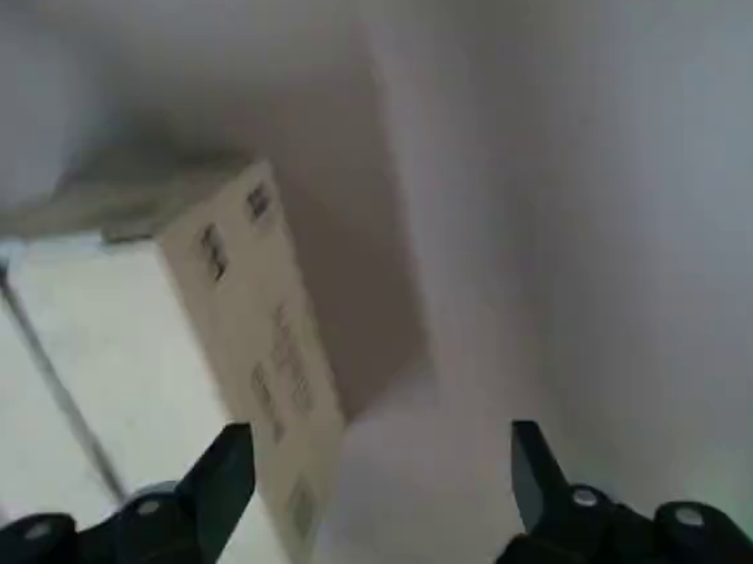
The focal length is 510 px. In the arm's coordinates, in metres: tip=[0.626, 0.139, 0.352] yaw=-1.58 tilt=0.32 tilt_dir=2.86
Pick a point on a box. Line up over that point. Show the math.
Box: at (156, 283)
Going straight down, the gripper lands at: (439, 159)
Error right in the image ≈ -0.174 m
Error up in the image ≈ -0.036 m
Image right, in the arm's axes = (cos(yaw), sin(yaw)) = (cos(-1.58), sin(-1.58)) = (-0.009, -1.000)
Image up, in the arm's axes = (-sin(yaw), cos(yaw)) = (1.000, -0.009)
Move = error right × image right + error up × image up = -0.174 × (-0.009, -1.000) + (-0.036) × (1.000, -0.009) = (-0.034, 0.174) m
Goal = tip + move = (0.626, 0.139) + (-0.034, 0.174) = (0.592, 0.313) m
Length of the move = √((-0.034)² + 0.174²) = 0.177 m
Lined up before moving (within 0.02 m)? 0.177 ≥ 0.02, so no
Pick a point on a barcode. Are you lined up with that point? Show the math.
Barcode: at (301, 499)
Going straight down, the gripper lands at: (439, 159)
Error right in the image ≈ -0.116 m
Error up in the image ≈ -0.281 m
Image right, in the arm's axes = (cos(yaw), sin(yaw)) = (cos(-1.58), sin(-1.58)) = (-0.009, -1.000)
Image up, in the arm's axes = (-sin(yaw), cos(yaw)) = (1.000, -0.009)
Move = error right × image right + error up × image up = -0.116 × (-0.009, -1.000) + (-0.281) × (1.000, -0.009) = (-0.280, 0.119) m
Goal = tip + move = (0.626, 0.139) + (-0.280, 0.119) = (0.346, 0.258) m
Length of the move = √((-0.280)² + 0.119²) = 0.304 m
Lined up (within 0.02 m)? 0.304 ≥ 0.02, so no
